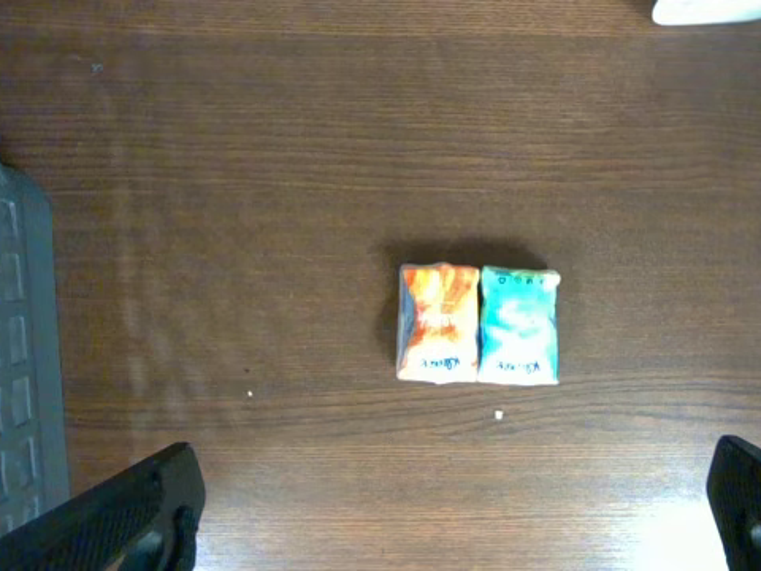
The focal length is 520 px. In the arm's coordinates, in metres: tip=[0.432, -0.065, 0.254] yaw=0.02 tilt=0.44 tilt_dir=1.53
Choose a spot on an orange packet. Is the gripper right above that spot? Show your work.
Orange packet: at (438, 303)
Going straight down, the gripper lands at: (447, 332)
Offset right in the picture: about -0.007 m
Offset up in the picture: about 0.018 m
Picture right, in the arm's axes = (cos(yaw), sin(yaw)) = (cos(0.02), sin(0.02)) = (1.000, 0.020)
Picture up, in the arm's axes = (-sin(yaw), cos(yaw)) = (-0.020, 1.000)
Move = offset right * picture right + offset up * picture up = -0.007 * (1.000, 0.020) + 0.018 * (-0.020, 1.000) = (-0.007, 0.018) m
Goal = tip + move = (0.432, -0.065) + (-0.007, 0.018) = (0.425, -0.047) m
Distance to move = sqrt((-0.007)^2 + 0.018^2) = 0.019 m
Lined up (within 0.02 m)? 0.019 < 0.02, so yes
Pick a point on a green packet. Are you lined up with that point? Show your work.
Green packet: at (519, 291)
Going straight down, the gripper lands at: (447, 332)
Offset right in the picture: about 0.045 m
Offset up in the picture: about 0.027 m
Picture right, in the arm's axes = (cos(yaw), sin(yaw)) = (cos(0.02), sin(0.02)) = (1.000, 0.020)
Picture up, in the arm's axes = (-sin(yaw), cos(yaw)) = (-0.020, 1.000)
Move = offset right * picture right + offset up * picture up = 0.045 * (1.000, 0.020) + 0.027 * (-0.020, 1.000) = (0.044, 0.028) m
Goal = tip + move = (0.432, -0.065) + (0.044, 0.028) = (0.476, -0.037) m
Distance to move = sqrt(0.044^2 + 0.028^2) = 0.052 m
Lined up (within 0.02 m)? 0.052 >= 0.02, so no
